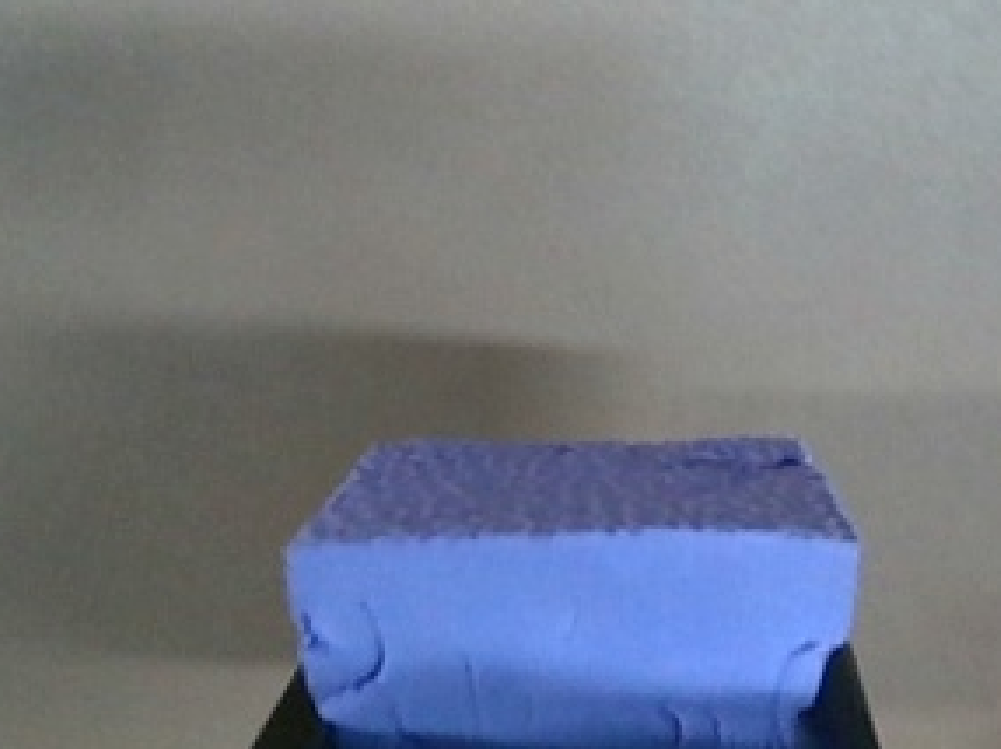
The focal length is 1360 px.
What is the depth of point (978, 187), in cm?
26.8
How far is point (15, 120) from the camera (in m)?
0.253
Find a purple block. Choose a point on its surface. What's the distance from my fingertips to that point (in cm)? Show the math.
Where the fingertips would meet: pixel (580, 702), depth ≈ 16.4 cm
Purple block: pixel (565, 638), depth ≈ 13.3 cm
Forward = object depth - fingertip depth = 13.3 - 16.4 = -3.1 cm
Right of the fingertips ≈ 0.1 cm
Down from the fingertips ≈ -1.7 cm
Distance = √(forward² + right² + down²) = √((-3.1)² + 0.1² + (-1.7)²) = 3.5 cm
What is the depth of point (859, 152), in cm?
26.6
